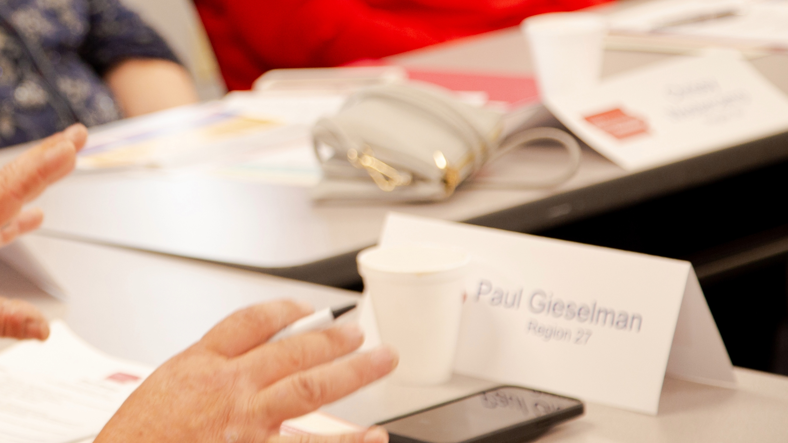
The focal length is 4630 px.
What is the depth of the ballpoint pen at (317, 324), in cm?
308.7
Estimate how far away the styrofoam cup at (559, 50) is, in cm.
361.4
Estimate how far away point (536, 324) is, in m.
3.071
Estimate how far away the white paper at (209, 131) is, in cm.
365.1
